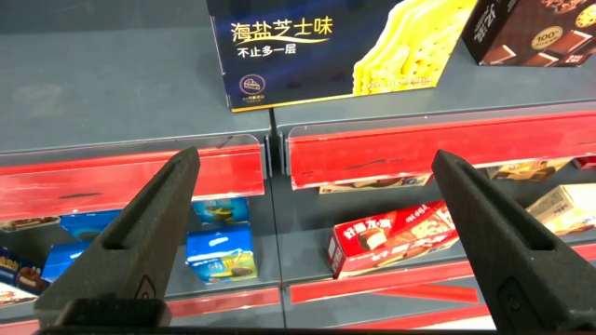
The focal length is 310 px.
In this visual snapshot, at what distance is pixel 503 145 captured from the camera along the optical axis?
242 millimetres

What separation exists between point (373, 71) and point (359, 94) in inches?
0.84

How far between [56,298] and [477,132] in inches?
10.19

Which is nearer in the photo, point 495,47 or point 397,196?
point 495,47

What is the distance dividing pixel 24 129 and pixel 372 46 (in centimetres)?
25.1

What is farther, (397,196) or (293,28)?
(397,196)

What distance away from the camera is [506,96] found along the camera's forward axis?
24.0 cm

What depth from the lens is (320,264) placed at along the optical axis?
0.566 meters

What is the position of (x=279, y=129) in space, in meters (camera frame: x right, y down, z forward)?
(-0.012, -0.027, 0.220)

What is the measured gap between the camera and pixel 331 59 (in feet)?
0.673

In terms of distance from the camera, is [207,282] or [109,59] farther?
[207,282]

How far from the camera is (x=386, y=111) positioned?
0.752ft

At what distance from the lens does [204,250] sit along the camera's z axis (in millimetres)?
452

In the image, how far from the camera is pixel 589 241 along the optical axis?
554 mm

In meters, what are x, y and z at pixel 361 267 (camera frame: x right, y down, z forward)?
(0.111, 0.172, 0.520)

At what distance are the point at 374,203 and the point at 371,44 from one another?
1.548 feet

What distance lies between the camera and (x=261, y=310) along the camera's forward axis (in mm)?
575

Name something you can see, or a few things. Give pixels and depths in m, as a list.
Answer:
- dark blue box [326, 46]: 0.197 m
